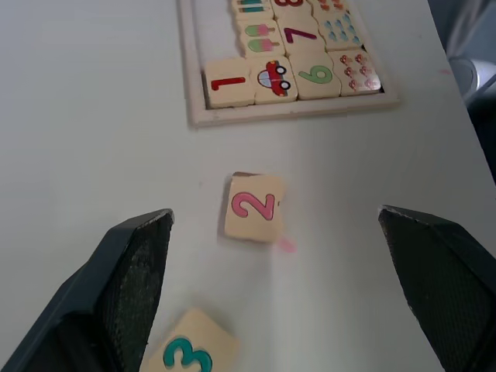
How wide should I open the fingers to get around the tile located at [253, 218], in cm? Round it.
3 cm wide.

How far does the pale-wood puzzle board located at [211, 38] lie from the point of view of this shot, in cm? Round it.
That's 21 cm.

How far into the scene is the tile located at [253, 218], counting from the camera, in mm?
Around 155 mm.

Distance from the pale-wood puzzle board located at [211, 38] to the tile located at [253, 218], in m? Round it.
roughly 0.13 m

